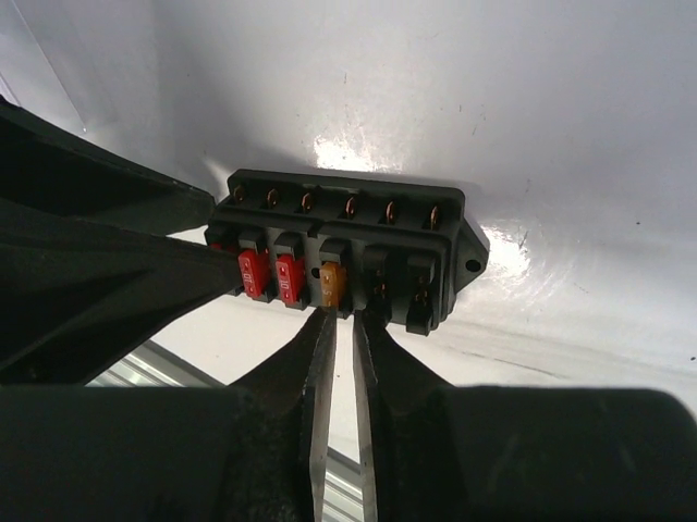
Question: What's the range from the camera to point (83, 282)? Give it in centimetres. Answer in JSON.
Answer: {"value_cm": 13.0}

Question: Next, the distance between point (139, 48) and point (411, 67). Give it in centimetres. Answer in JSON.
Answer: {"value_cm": 10.9}

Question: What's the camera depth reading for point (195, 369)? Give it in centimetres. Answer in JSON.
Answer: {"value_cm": 29.4}

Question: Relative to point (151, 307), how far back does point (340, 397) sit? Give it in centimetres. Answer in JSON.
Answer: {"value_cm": 9.8}

